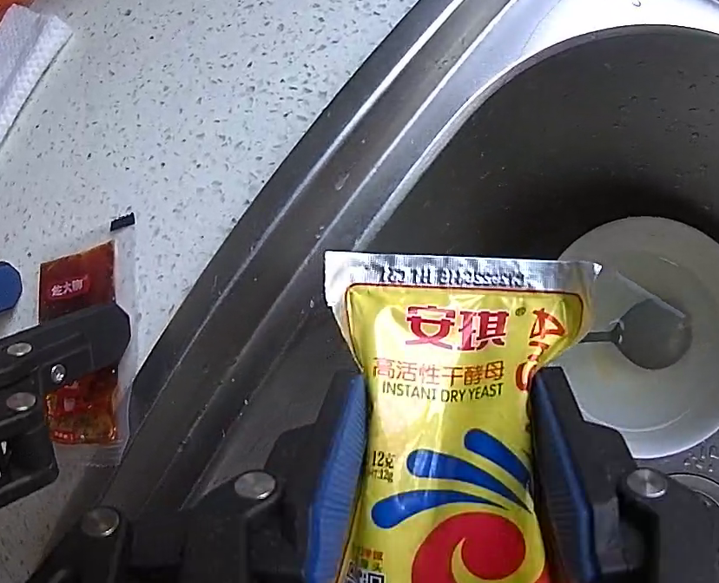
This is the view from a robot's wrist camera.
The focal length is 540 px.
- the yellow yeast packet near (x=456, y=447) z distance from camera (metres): 0.103
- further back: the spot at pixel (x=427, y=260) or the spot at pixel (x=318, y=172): spot at pixel (x=318, y=172)
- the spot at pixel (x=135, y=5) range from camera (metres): 0.216
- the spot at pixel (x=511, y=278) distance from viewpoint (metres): 0.119
